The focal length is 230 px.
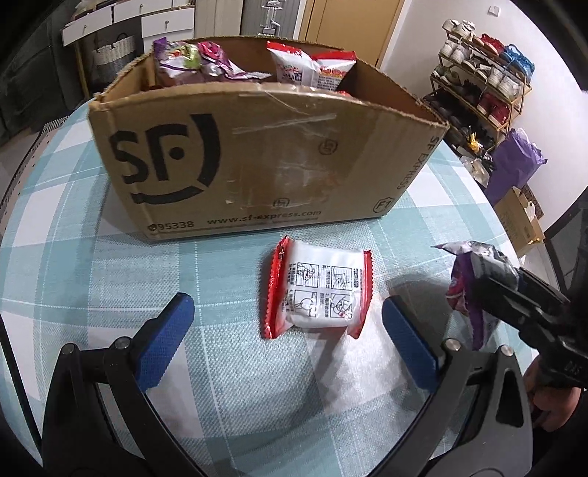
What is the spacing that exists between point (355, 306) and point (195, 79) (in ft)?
0.552

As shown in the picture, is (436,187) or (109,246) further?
(436,187)

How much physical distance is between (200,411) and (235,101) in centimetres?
16.5

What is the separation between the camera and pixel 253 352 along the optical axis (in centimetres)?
12.4

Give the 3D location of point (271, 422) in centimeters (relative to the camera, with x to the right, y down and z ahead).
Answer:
(-1.1, 11.7, 10.0)

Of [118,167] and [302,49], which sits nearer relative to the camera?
[118,167]

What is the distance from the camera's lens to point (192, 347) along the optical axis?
0.386 ft

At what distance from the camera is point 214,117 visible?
8.1 centimetres

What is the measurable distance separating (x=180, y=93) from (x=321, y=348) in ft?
0.516

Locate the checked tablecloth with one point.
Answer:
(92, 272)

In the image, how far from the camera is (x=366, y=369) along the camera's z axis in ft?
0.416

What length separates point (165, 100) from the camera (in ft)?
0.221

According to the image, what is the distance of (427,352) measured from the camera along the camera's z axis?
6.1 centimetres

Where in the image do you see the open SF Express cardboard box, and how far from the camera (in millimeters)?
[257,154], 104 millimeters

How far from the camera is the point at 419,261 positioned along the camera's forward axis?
18.2cm

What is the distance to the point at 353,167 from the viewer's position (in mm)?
128

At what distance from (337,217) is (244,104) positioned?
0.119 meters

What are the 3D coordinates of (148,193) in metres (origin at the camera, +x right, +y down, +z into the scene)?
(-0.076, -0.020, 0.105)
